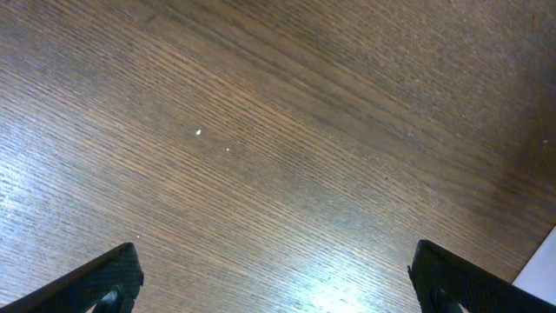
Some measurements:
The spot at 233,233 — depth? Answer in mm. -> 166 mm
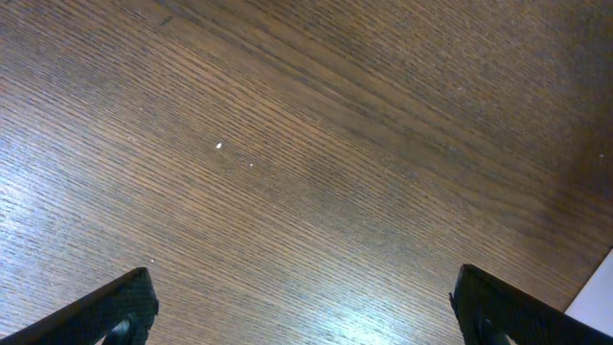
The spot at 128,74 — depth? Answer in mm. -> 142 mm
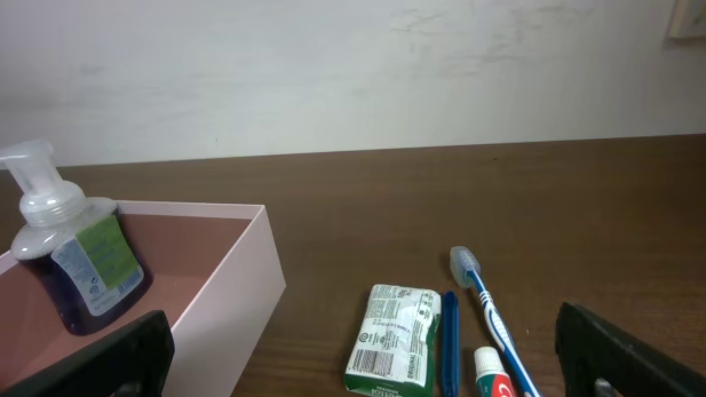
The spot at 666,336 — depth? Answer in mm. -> 272 mm
